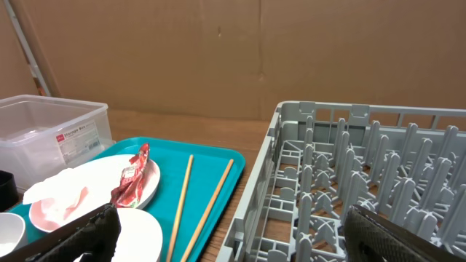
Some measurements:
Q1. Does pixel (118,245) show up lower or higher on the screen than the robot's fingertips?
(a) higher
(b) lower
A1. (b)

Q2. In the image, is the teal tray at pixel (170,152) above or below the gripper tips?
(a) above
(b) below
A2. (a)

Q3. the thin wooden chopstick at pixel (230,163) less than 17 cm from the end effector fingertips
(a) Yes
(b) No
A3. (b)

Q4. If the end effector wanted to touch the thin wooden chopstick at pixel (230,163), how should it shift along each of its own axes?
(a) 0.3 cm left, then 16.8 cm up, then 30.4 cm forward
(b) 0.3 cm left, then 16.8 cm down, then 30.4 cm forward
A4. (b)

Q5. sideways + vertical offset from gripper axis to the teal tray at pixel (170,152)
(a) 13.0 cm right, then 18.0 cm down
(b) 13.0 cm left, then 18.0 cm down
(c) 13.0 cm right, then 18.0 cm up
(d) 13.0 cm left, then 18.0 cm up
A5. (b)

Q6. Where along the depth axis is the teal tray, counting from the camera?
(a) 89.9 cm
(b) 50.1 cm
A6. (b)

